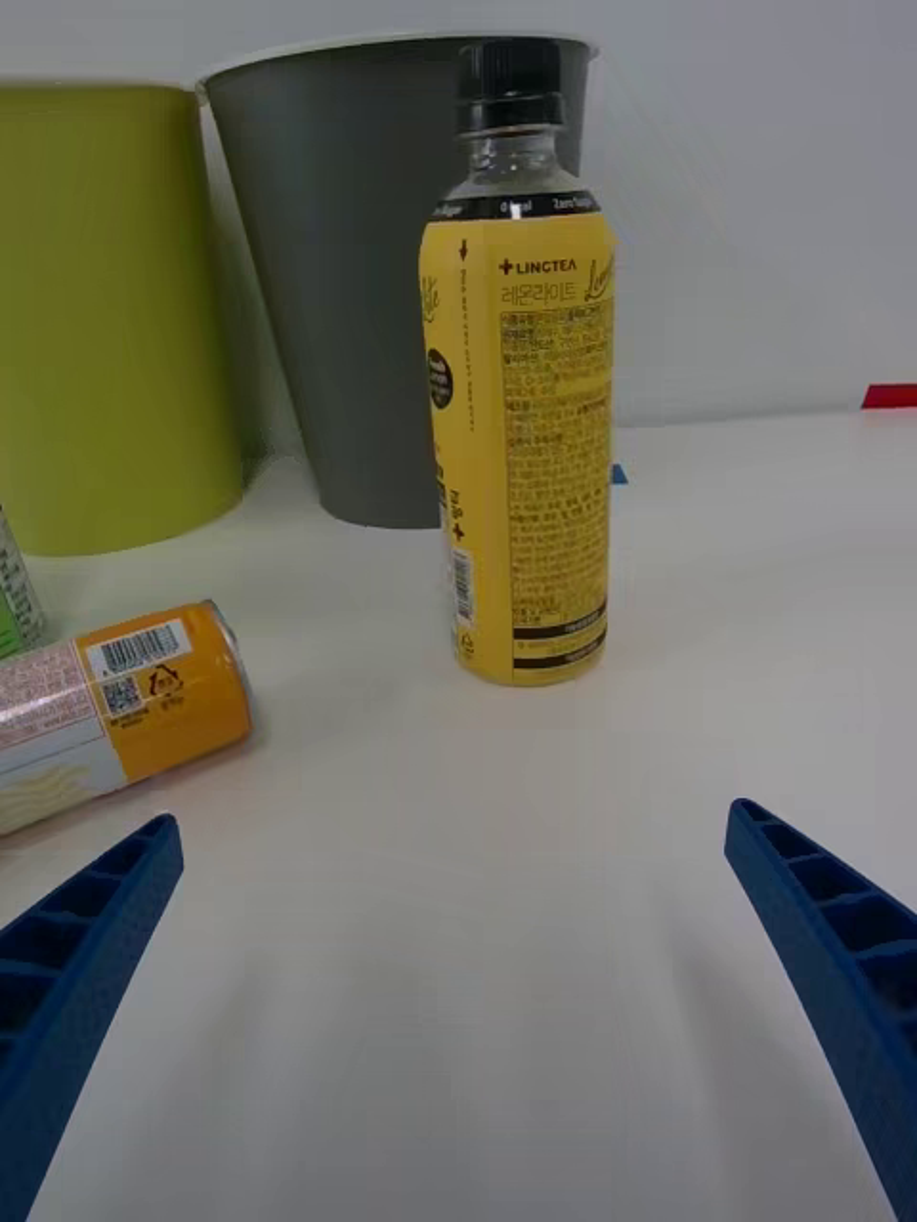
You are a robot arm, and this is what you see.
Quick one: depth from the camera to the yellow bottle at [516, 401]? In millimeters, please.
Close to 232mm.
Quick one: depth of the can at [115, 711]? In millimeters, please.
Close to 231mm.
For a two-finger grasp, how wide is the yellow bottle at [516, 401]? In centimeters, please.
About 6.0cm, judging by the image.
